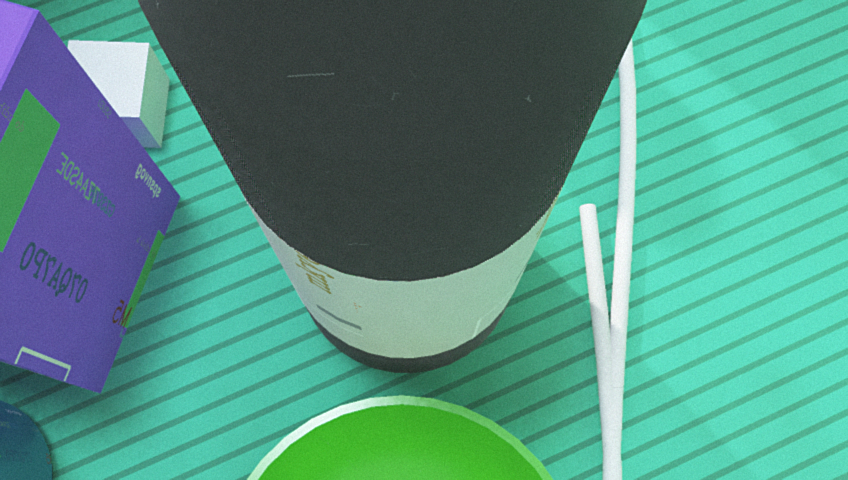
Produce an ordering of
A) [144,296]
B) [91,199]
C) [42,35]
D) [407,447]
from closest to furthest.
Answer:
[42,35] < [91,199] < [407,447] < [144,296]

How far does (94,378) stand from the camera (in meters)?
0.346

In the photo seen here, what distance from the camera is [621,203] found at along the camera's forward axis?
0.375 meters

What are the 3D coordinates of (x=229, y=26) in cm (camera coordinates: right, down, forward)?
(-2.7, -3.0, 12.8)

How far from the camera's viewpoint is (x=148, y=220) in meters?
0.353

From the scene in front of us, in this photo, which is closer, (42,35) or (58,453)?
(42,35)

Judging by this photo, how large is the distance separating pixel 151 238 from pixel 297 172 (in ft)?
0.747

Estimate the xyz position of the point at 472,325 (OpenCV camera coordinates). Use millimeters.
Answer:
(16, 28, 296)

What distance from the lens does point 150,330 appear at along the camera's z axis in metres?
0.364

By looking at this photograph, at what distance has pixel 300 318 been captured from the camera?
14.43 inches

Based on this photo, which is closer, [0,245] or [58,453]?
[0,245]

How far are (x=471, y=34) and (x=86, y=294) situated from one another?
0.768 ft

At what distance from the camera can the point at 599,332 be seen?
36.0 centimetres

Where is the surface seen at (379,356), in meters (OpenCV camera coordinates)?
(-0.016, 0.042, 0.326)

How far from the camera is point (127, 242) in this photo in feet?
1.111

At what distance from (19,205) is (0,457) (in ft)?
0.323

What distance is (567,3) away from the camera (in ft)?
0.421

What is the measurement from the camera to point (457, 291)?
23.3 centimetres

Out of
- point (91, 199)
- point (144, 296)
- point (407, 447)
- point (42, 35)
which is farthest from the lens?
point (144, 296)

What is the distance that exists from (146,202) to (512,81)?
0.244 metres

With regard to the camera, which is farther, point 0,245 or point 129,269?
point 129,269

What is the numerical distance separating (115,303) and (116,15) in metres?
0.139

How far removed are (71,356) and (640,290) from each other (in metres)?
0.219
